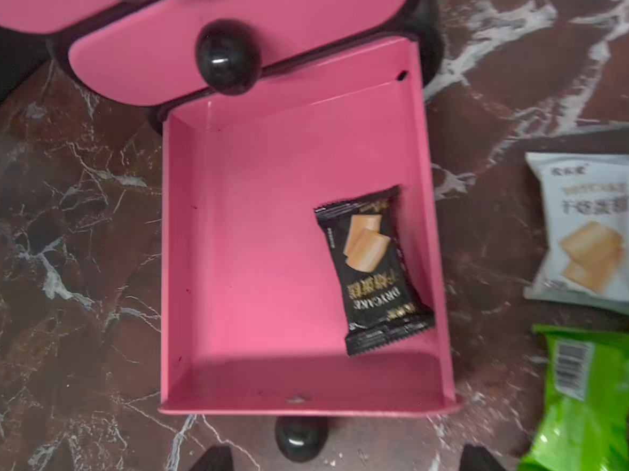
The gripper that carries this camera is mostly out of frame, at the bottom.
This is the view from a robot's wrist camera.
- How far should I advance the hand so its fingertips are level with the dark packet near (386, 312) in millimeters? Just the number.
= 100
- How far forward of the tool tip is the round black knob near (226, 47), along the tool axis in millimeters? Just the number.
= 120
- Say whether the arm needs to shift left or right to align with the dark packet near (386, 312).
= right
- Which way should I jog the tool to line it up with the round black knob near (226, 47), left or right?
= left
